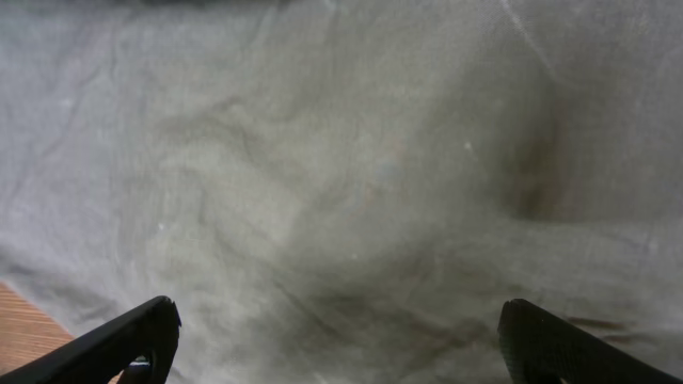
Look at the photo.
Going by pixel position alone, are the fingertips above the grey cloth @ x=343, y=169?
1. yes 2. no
2. no
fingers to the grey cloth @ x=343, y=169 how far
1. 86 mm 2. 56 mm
1. 86 mm
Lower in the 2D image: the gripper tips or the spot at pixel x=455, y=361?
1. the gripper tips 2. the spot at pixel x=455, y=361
2. the spot at pixel x=455, y=361
